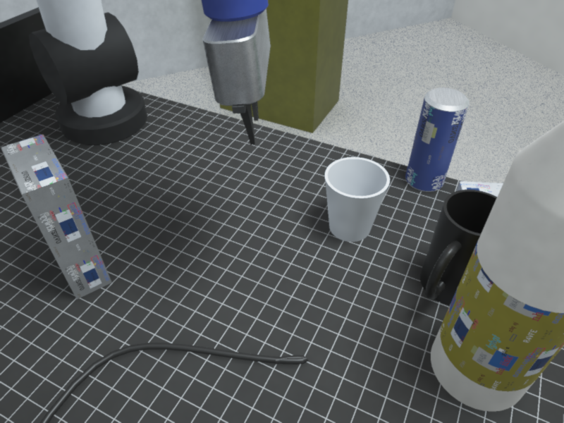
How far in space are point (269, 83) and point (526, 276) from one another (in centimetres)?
202.8

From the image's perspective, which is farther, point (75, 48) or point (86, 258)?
point (75, 48)

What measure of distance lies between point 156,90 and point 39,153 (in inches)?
90.64

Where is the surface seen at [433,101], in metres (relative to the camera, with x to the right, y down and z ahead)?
(0.182, -0.131, 0.543)

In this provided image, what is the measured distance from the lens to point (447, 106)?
53.6 cm

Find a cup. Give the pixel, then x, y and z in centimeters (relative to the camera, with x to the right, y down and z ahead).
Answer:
(352, 209), at (8.0, -0.2, 51.2)

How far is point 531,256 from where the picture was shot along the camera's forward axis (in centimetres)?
28.5

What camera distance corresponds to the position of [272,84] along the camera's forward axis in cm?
219.7

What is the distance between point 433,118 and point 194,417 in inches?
16.59

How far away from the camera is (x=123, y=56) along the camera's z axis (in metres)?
0.66

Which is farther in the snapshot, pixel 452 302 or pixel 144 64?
pixel 144 64

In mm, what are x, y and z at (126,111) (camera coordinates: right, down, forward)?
(-245, -159, 716)

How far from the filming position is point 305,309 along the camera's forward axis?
1.599 feet

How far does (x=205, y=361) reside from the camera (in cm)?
44.4

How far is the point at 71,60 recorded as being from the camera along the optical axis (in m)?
0.62

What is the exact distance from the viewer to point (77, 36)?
613 mm

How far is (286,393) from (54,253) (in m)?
0.26

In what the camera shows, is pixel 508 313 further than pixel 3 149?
No

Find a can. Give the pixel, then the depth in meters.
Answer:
(436, 138), 0.564 meters

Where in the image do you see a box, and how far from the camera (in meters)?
(57, 213), 0.422 meters
